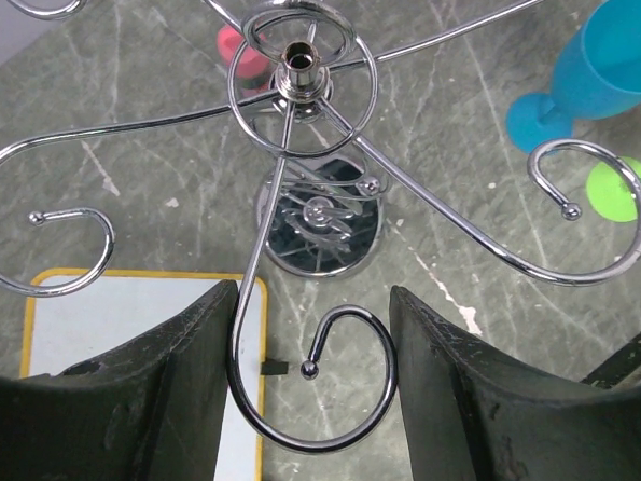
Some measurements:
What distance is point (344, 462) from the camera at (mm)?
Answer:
451
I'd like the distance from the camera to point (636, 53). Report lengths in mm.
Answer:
361
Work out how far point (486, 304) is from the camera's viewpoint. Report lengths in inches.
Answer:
18.1
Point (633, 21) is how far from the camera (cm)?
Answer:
34.1
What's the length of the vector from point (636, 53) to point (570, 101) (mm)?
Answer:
72
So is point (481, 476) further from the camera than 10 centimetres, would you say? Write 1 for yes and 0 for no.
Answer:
0
